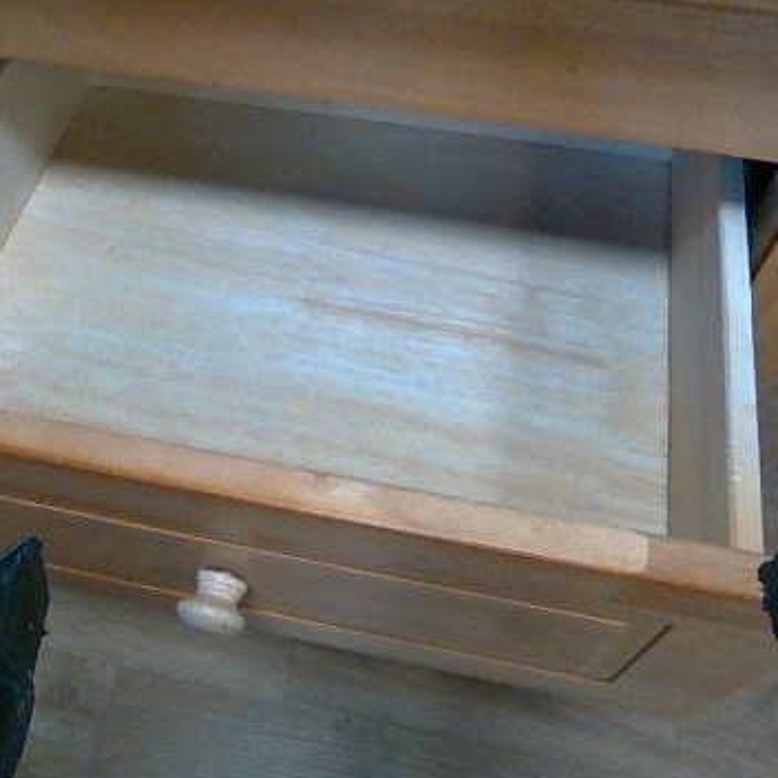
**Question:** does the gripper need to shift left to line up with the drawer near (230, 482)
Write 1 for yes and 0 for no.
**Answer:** 1

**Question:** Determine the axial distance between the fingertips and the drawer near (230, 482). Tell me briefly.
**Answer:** Close to 5 inches.

